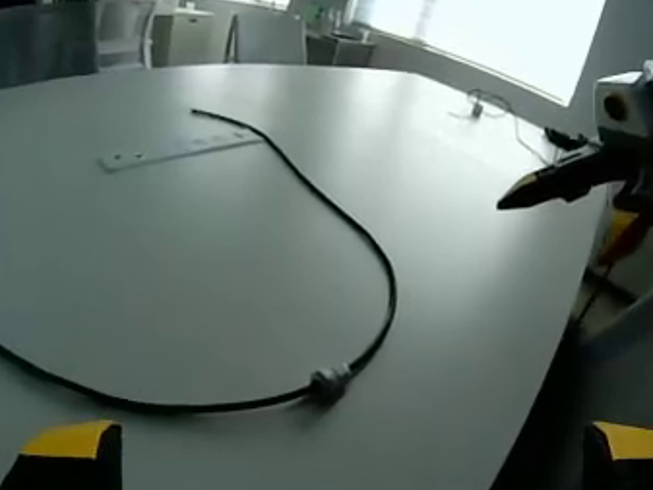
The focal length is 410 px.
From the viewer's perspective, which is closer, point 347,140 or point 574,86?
point 347,140

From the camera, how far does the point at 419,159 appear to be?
2.731 feet

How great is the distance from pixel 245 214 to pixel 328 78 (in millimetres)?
1041

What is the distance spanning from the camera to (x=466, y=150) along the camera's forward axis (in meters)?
1.00

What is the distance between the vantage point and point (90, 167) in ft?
1.68

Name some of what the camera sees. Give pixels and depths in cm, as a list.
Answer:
- gland [330,386]: 29.3 cm

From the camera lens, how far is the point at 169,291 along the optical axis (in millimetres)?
358

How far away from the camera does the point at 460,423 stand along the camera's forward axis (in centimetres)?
30.2

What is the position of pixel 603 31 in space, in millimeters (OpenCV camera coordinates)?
(1503, -1190, 1652)

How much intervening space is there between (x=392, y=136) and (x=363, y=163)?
241 millimetres

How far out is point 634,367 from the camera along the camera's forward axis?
0.31 m

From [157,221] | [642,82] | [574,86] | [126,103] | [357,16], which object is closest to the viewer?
[642,82]

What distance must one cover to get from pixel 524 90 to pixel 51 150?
7.905 ft

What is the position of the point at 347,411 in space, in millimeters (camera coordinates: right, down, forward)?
(15, 127, 295)

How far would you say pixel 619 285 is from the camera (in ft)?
6.75

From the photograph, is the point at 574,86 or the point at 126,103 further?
the point at 574,86

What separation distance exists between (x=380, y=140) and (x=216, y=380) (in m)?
0.70

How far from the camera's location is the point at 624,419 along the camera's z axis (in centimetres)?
26.8
